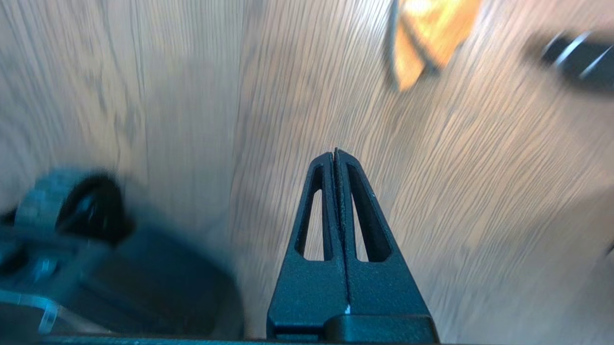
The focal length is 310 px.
**Which of the spot at pixel (x=569, y=77) and the cloth at (x=429, y=37) is the camera farther from? Reply in plain English.**
Between the spot at pixel (x=569, y=77) and the cloth at (x=429, y=37), the more distant from the lens is the spot at pixel (x=569, y=77).

**please estimate depth for the spot at pixel (x=121, y=222)
Reply in plain English.**
The spot at pixel (x=121, y=222) lies at roughly 19.7 inches from the camera.

**How much distance separates the camera from the spot at pixel (x=19, y=27)? Reply in plain English.**
The scene depth at the spot at pixel (x=19, y=27) is 15.3 inches.

**Compared with the spot at pixel (x=235, y=185), is the spot at pixel (x=525, y=37) closer to the camera?**
Yep.

